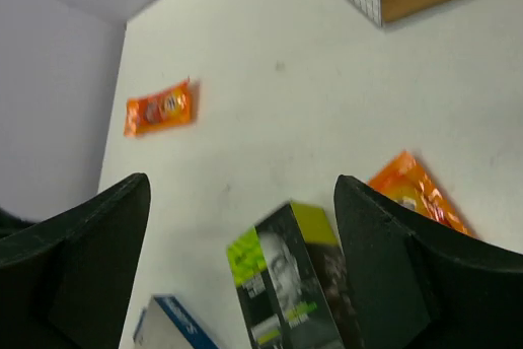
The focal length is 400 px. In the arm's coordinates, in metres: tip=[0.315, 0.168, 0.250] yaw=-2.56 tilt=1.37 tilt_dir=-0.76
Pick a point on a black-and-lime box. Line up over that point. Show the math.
Black-and-lime box: at (288, 264)
Where the gripper would land: (476, 236)
Error right in the image ≈ -0.140 m
Error up in the image ≈ -0.016 m
Image right, in the arm's axes = (cos(yaw), sin(yaw)) = (cos(-2.56), sin(-2.56)) = (-0.836, -0.549)
Image up, in the arm's axes = (-sin(yaw), cos(yaw)) = (0.549, -0.836)
Move = error right · image right + error up · image up = -0.140 · (-0.836, -0.549) + (-0.016) · (0.549, -0.836) = (0.108, 0.090) m
New position = tip + move = (0.315, 0.168) + (0.108, 0.090) = (0.423, 0.258) m
Length of the move = √(0.108² + 0.090²) = 0.141 m
Lined up before the move (within 0.02 m)? 0.141 ≥ 0.02, so no
